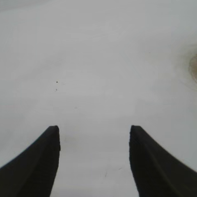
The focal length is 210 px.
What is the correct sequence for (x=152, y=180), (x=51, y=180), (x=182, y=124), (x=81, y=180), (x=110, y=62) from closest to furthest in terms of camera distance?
(x=152, y=180), (x=51, y=180), (x=81, y=180), (x=182, y=124), (x=110, y=62)

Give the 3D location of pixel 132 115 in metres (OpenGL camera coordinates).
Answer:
(0.061, -0.031, -0.383)

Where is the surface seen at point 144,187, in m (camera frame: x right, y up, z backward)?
(0.020, -0.040, -0.096)

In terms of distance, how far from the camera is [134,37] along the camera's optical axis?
0.498 metres

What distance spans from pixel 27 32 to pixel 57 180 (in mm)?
352

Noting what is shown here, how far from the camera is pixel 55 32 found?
0.505 metres

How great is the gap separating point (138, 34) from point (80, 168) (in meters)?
0.335

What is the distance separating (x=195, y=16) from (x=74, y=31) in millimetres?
313

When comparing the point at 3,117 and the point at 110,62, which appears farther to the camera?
the point at 110,62

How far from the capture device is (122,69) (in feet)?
1.455

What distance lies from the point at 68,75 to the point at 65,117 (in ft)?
0.318

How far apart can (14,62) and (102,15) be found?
0.825 ft

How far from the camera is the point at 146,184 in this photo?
0.093 metres

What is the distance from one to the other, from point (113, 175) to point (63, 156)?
0.084 metres

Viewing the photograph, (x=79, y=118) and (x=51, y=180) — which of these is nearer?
(x=51, y=180)

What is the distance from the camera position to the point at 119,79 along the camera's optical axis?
429 mm

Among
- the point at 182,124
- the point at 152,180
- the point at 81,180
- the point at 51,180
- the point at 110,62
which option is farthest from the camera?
the point at 110,62

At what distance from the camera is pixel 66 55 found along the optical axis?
0.464 m

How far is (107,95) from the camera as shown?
407 millimetres

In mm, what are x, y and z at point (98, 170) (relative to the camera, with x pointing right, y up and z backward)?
(0, -111, -330)

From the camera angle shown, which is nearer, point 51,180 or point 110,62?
point 51,180

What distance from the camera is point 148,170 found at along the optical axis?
89mm

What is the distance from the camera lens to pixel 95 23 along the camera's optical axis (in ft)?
1.724
